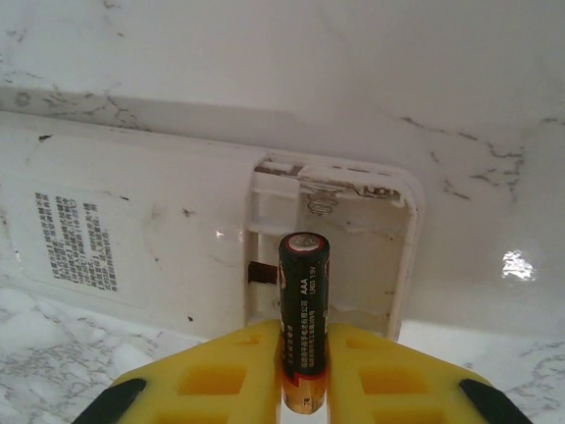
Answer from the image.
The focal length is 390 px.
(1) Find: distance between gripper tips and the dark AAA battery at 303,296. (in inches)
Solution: approx. 0.9 in
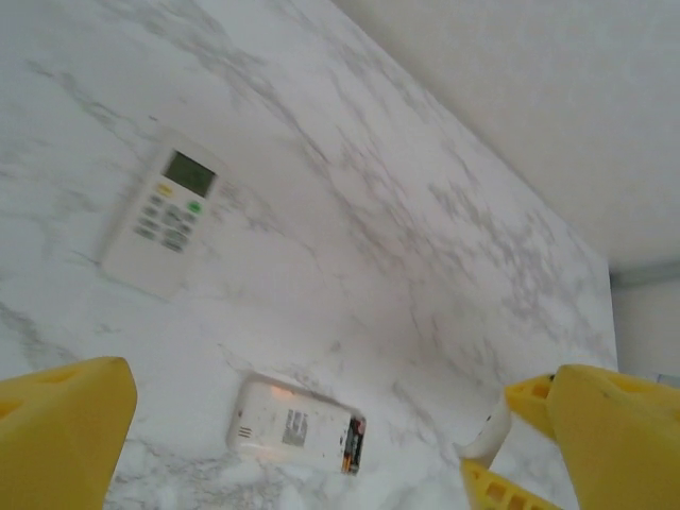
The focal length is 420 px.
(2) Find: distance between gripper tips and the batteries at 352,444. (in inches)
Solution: approx. 12.0 in
